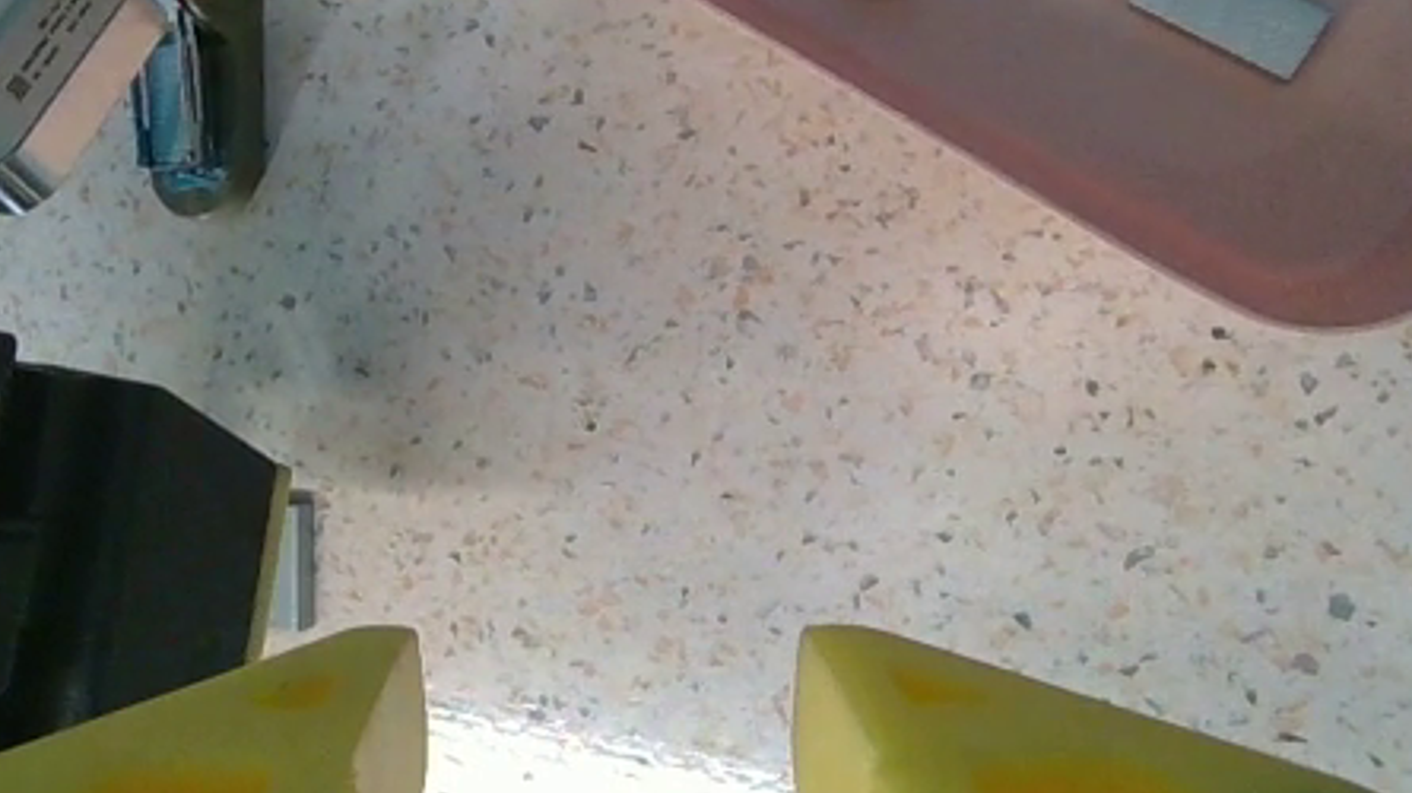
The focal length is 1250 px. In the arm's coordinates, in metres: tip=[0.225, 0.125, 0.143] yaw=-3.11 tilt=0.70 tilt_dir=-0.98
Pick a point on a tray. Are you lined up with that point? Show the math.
Tray: pixel (1346, 283)
Spot straight below the gripper: (926, 507)
Error right in the picture: about 0.065 m
Error up in the picture: about 0.036 m
Picture right, in the arm's axes = (cos(yaw), sin(yaw)) = (cos(-3.11), sin(-3.11)) = (-1.000, -0.032)
Picture up, in the arm's axes = (-sin(yaw), cos(yaw)) = (0.032, -1.000)
Move = error right * picture right + error up * picture up = 0.065 * (-1.000, -0.032) + 0.036 * (0.032, -1.000) = (-0.064, -0.038) m
Target = tip + move = (0.225, 0.125) + (-0.064, -0.038) = (0.161, 0.087) m
Distance to move = sqrt((-0.064)^2 + (-0.038)^2) = 0.074 m
Lined up (within 0.02 m)? 0.074 >= 0.02, so no
